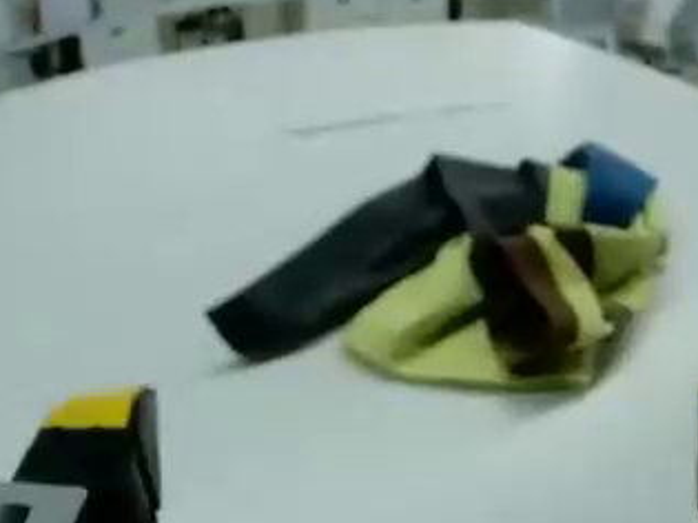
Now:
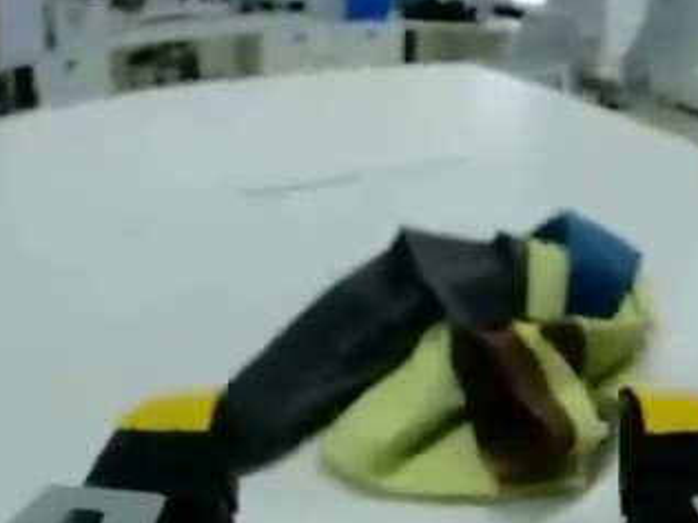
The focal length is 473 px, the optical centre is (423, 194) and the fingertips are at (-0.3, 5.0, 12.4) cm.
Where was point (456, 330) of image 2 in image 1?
[478, 238]
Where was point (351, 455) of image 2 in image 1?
[372, 343]
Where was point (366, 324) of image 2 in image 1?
[394, 233]
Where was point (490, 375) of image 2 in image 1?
[506, 275]
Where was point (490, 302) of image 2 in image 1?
[511, 214]
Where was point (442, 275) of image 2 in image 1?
[468, 193]
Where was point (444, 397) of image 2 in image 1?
[462, 295]
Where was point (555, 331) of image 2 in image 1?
[567, 235]
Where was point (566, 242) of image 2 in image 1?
[586, 168]
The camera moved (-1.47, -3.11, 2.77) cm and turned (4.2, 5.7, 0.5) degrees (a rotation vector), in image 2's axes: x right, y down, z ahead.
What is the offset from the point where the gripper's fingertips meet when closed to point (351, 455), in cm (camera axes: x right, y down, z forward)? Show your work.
Same point in image 1: (372, 343)
Lens distortion: too large to triangulate
Depth by eye ≈ 20.4 cm
Right of the camera ≈ -3.5 cm
Down from the camera ≈ 12.8 cm
Offset = (right, down, depth) − fingertips = (-3.5, 12.8, 20.4) − (-0.3, 5.0, 12.4) = (-3.2, 7.8, 8.0) cm
Is that point where the fingertips would close? no
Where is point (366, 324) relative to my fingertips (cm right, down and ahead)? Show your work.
Same point in image 1: (394, 233)
Lens distortion: too large to triangulate
Depth by eye ≈ 28.2 cm
Right of the camera ≈ -3.5 cm
Down from the camera ≈ 8.0 cm
Offset = (right, down, depth) − fingertips = (-3.5, 8.0, 28.2) − (-0.3, 5.0, 12.4) = (-3.2, 3.0, 15.8) cm
Is that point where the fingertips would close? no
